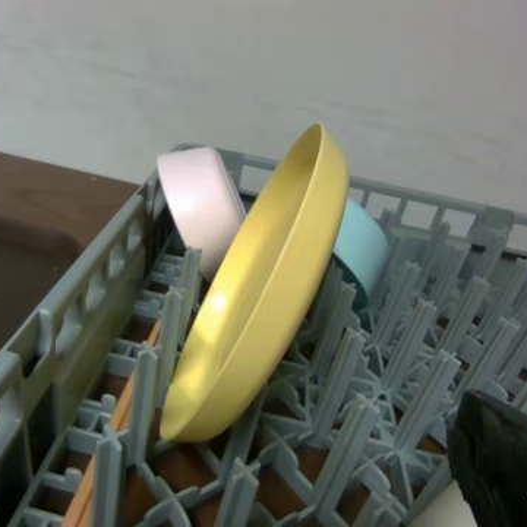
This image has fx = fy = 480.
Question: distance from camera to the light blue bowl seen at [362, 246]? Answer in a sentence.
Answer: From the lens, the light blue bowl seen at [362, 246] is about 35.7 cm away.

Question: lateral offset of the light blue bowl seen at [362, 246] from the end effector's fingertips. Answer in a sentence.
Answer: The left/right displacement of the light blue bowl seen at [362, 246] relative to the tool tip is 11.3 cm right.

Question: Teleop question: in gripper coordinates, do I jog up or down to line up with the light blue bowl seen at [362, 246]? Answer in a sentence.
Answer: In the end effector's frame, the vertical direction toward the light blue bowl seen at [362, 246] is down.

